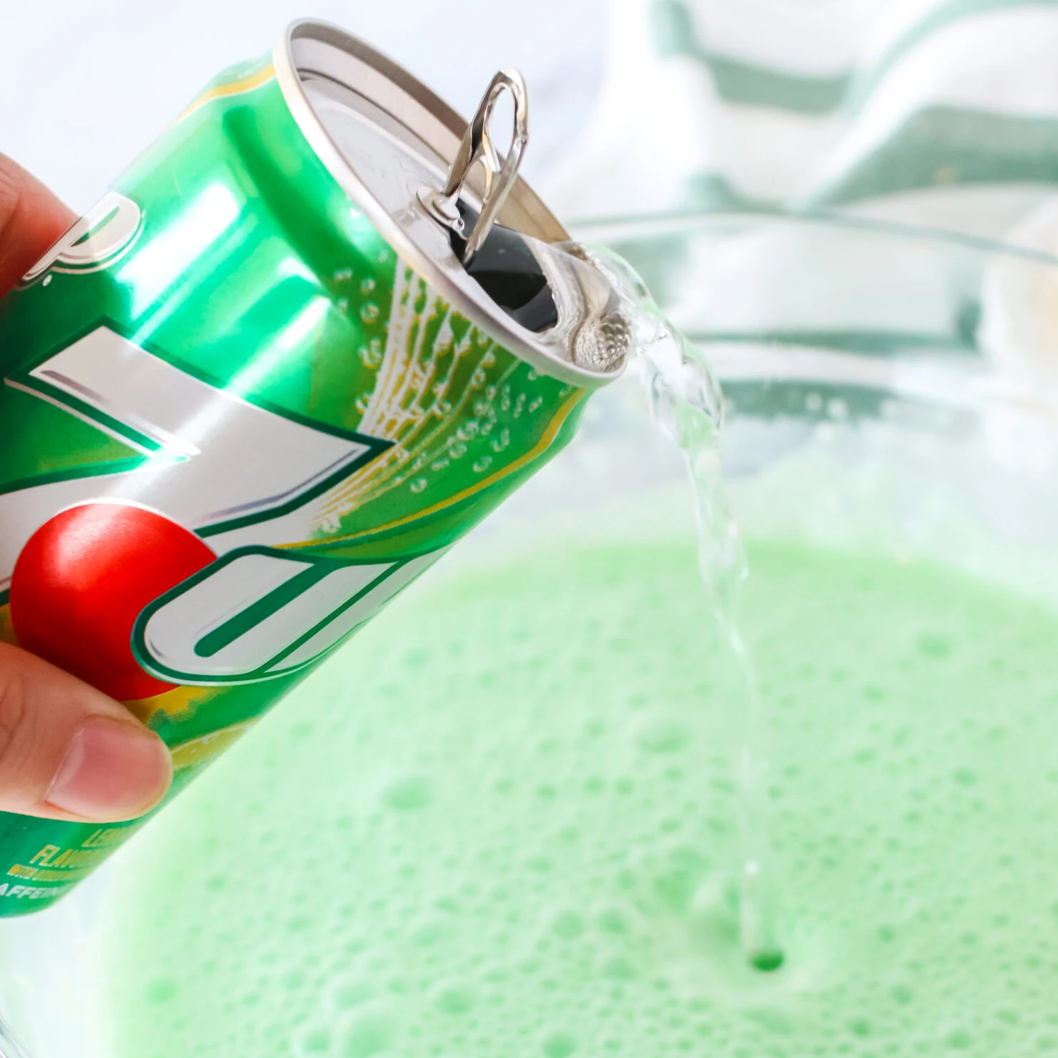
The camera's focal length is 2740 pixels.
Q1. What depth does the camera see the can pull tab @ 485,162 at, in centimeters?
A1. 31.9 cm

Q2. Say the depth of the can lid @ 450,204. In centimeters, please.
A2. 30.8 cm

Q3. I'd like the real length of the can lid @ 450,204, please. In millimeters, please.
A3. 54 mm

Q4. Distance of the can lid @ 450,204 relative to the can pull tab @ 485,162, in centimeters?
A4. 1.3 cm

